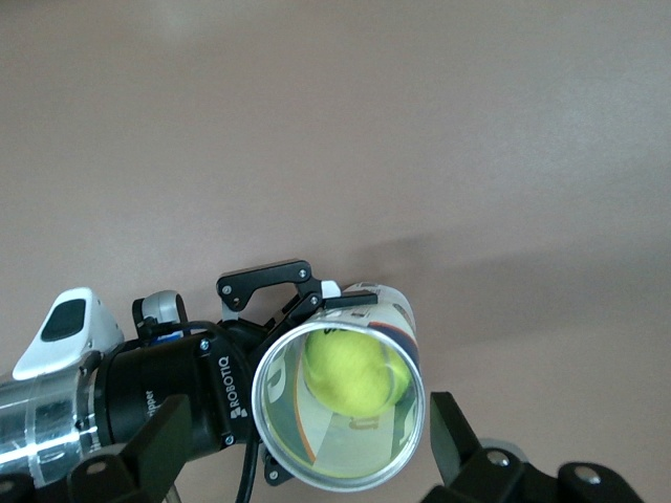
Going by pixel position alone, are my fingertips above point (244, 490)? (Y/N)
Y.
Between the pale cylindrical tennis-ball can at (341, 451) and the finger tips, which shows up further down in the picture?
The pale cylindrical tennis-ball can at (341, 451).
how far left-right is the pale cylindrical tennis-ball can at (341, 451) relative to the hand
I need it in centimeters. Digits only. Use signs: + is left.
-1.3
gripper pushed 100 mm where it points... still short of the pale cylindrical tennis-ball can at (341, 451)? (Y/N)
N.
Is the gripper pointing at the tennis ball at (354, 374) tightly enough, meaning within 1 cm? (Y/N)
N.
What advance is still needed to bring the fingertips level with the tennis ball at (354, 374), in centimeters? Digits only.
7.0
